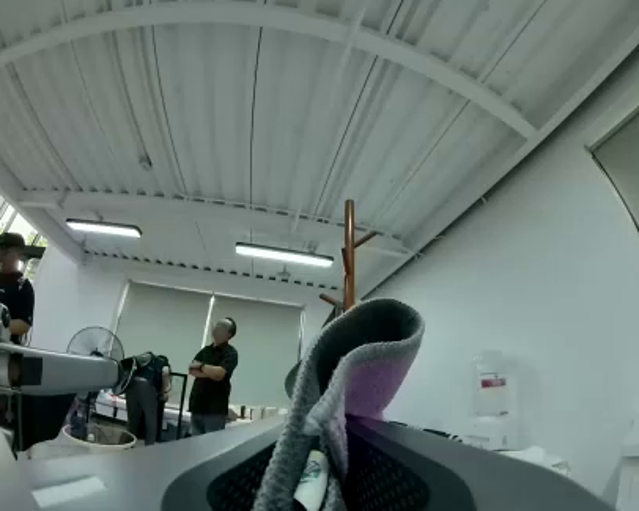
- Checking: how far is the point at <307, 203> from my camera right now? Use a full sentence.
- From where the picture was taken, the point at <307, 203> is about 2.5 metres away.
- whether the point at <219, 233> is farther from the viewer than the point at <433, 332>
(yes/no)
- Yes
- Is the point at <471, 408> more in the foreground than the point at <147, 401>? (yes/no)
- Yes
- depth of the point at <164, 393>
Use a full sentence.
- From the look of it, the point at <164, 393> is 2.2 metres from the camera.
- How far from the point at <164, 393> is the point at <471, 408>? Use a full sentence.
- The distance separating the point at <471, 408> and the point at <164, 393> is roughly 3.2 metres.
- Next, the distance between the point at <307, 203> and the point at <395, 225>. Use a full sentence.
- The segment joining the point at <307, 203> and the point at <395, 225> has a length of 1.0 metres.
